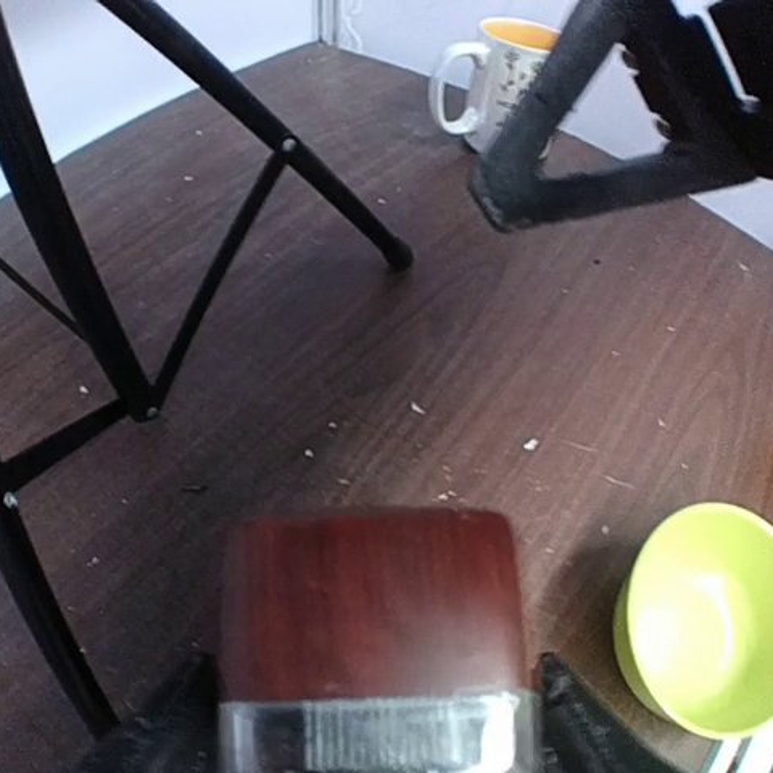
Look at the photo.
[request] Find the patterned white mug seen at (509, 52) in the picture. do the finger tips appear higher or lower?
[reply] The finger tips are lower in the picture.
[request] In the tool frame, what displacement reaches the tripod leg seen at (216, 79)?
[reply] Go 61 mm left, 126 mm up and 151 mm forward.
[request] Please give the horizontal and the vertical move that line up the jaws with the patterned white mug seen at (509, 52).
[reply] Roughly 109 mm right and 193 mm up.
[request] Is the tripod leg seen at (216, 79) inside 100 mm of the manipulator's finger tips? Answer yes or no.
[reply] No
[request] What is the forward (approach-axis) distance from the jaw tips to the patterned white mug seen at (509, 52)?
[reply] Looks like 387 mm.
